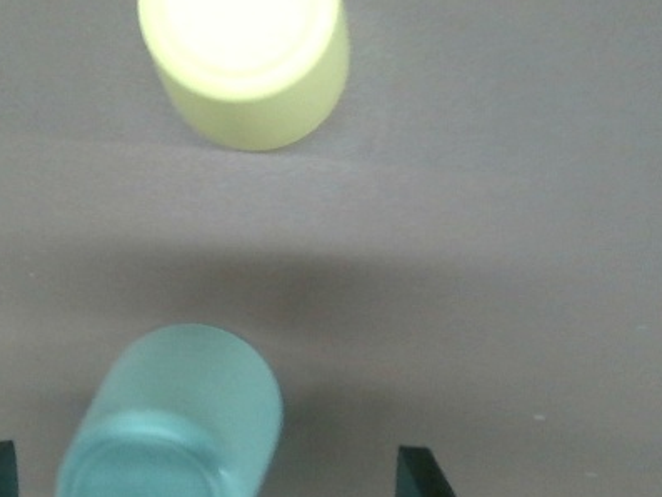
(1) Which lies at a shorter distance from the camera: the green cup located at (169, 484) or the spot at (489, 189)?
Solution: The green cup located at (169, 484).
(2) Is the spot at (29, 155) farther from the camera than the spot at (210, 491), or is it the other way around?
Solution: The spot at (29, 155).
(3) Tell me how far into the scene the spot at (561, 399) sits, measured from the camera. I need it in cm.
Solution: Around 27.4 cm.
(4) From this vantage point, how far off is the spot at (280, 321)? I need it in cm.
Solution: Around 26.5 cm.
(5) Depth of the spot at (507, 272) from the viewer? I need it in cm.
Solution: Around 26.8 cm.
